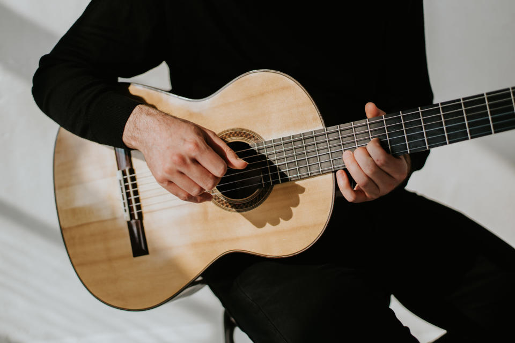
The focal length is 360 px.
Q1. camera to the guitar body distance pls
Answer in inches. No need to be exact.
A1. About 24 inches.

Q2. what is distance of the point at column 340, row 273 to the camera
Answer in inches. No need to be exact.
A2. About 23 inches.

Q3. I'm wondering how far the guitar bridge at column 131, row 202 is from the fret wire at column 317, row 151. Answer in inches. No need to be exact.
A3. About 13 inches.

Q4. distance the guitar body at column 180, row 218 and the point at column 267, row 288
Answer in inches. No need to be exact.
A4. About 7 inches.

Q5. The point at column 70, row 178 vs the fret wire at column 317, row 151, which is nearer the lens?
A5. The fret wire at column 317, row 151.

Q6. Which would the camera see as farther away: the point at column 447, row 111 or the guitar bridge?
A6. The guitar bridge.

